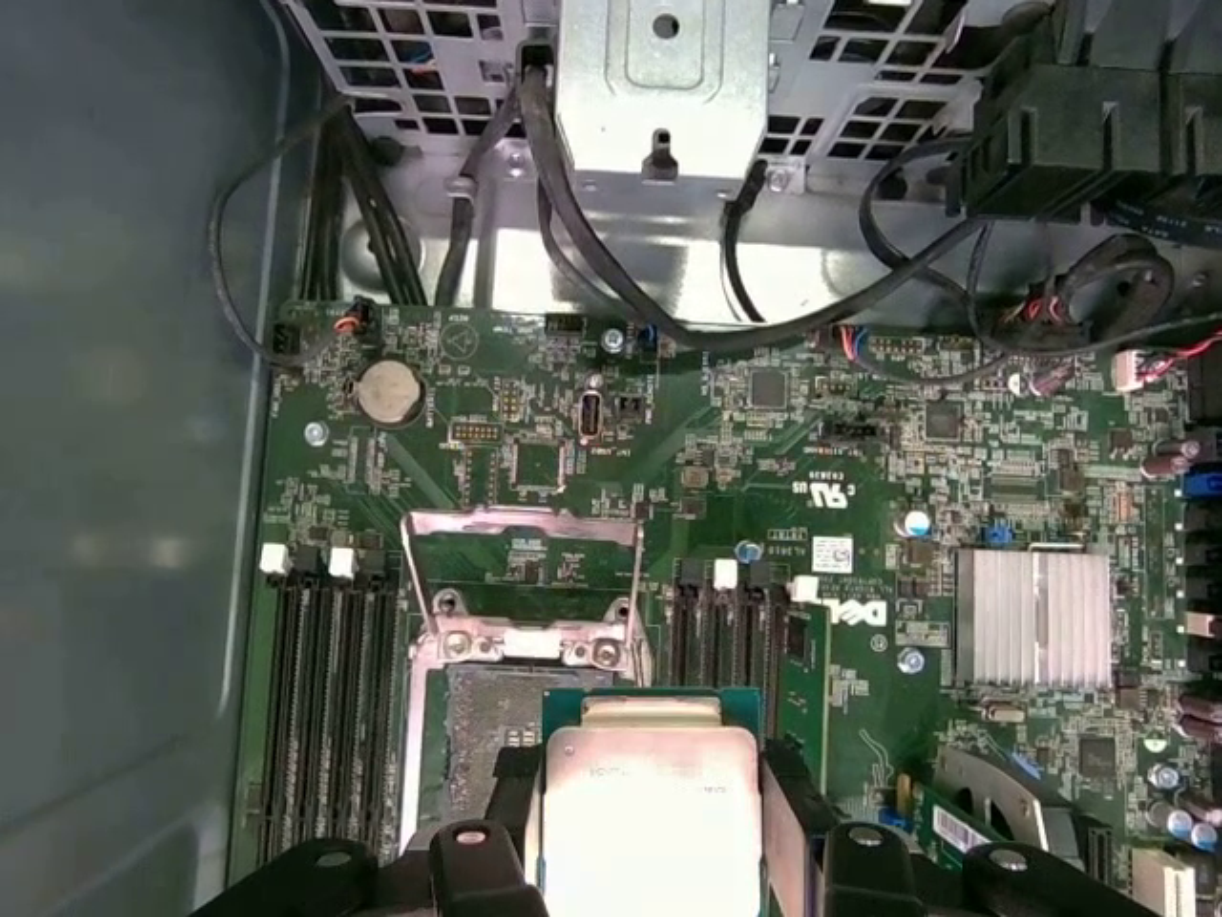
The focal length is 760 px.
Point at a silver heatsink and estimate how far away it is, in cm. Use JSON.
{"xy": [1033, 616], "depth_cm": 23.2}
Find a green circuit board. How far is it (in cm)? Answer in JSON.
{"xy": [795, 457], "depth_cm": 24.7}
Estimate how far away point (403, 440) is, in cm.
24.5
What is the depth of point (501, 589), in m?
0.241
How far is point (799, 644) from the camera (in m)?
0.223
